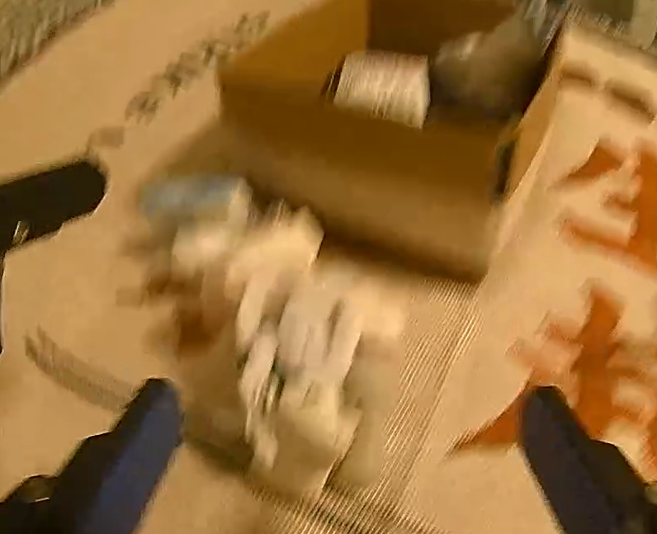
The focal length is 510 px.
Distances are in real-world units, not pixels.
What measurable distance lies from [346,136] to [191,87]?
11.44 inches

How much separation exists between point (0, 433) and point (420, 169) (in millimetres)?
276

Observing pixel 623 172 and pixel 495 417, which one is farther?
pixel 623 172

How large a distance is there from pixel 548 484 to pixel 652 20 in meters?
1.85

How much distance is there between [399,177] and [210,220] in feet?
0.38

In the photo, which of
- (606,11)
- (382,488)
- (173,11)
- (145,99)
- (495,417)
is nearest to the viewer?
(382,488)

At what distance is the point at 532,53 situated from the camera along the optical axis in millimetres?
306

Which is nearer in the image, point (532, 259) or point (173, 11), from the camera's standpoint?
point (532, 259)

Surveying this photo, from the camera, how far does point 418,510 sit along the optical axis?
0.19 m

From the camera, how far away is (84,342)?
287 millimetres

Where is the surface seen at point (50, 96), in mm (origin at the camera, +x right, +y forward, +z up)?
(-300, 466, 179)

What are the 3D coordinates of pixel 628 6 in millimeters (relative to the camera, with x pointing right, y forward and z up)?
(1055, 1398, 919)

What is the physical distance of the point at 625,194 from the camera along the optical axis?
35.5 cm

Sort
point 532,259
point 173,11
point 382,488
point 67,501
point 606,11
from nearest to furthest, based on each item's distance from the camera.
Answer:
point 67,501 < point 382,488 < point 532,259 < point 173,11 < point 606,11

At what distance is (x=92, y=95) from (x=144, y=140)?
0.11 metres

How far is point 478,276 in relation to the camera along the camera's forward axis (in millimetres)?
293

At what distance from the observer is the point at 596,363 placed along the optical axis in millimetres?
264

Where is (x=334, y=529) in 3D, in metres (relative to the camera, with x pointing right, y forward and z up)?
(0.002, 0.189, -0.108)

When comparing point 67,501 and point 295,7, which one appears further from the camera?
point 295,7

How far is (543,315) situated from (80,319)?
29.1cm

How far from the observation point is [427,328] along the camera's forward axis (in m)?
0.28

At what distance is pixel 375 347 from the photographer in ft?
0.73

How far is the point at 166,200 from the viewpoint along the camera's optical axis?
0.31 metres
